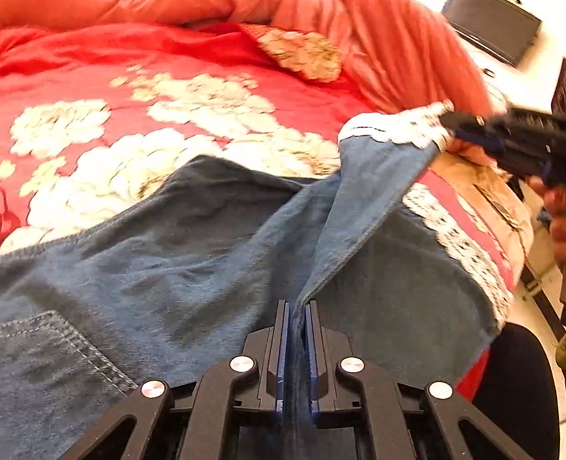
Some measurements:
distance camera to the spot at (405, 357) - 151 millimeters
measured depth of the spot at (240, 257) - 155 millimeters
the spot at (240, 257) to the spot at (421, 240) dist - 172 millimeters
Distance (the spot at (405, 357), the spot at (89, 420)) - 169 millimeters
the spot at (421, 240) distance from viewpoint - 240 millimeters
the spot at (448, 126) to the spot at (496, 128) dist - 46 millimeters
